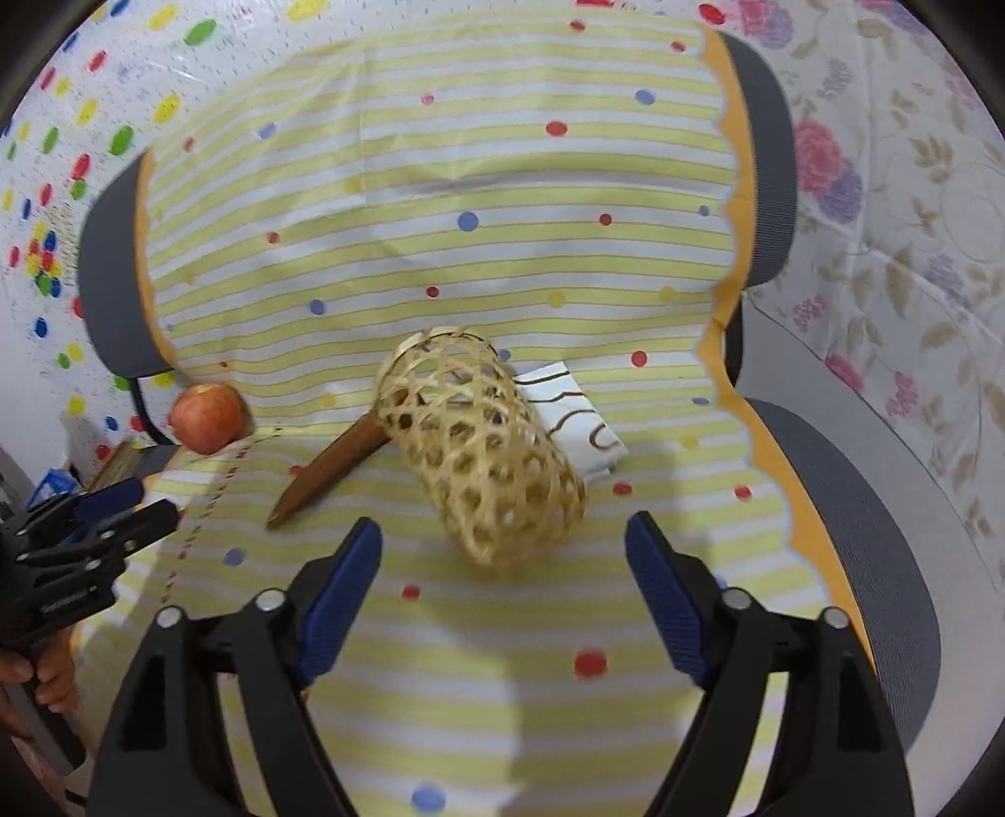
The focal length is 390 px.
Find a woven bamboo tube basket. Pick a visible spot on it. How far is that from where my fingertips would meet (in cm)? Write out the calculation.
Where the fingertips would meet: pixel (504, 531), depth ≈ 12.9 cm
Woven bamboo tube basket: pixel (487, 450), depth ≈ 17.4 cm
Forward = object depth − fingertip depth = 17.4 − 12.9 = 4.5 cm
Right of the fingertips ≈ -0.7 cm
Down from the fingertips ≈ -2.5 cm
Distance = √(forward² + right² + down²) = √(4.5² + (-0.7)² + (-2.5)²) = 5.2 cm
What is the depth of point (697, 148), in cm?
20.7
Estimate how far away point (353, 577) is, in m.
0.087
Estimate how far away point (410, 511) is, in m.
0.231
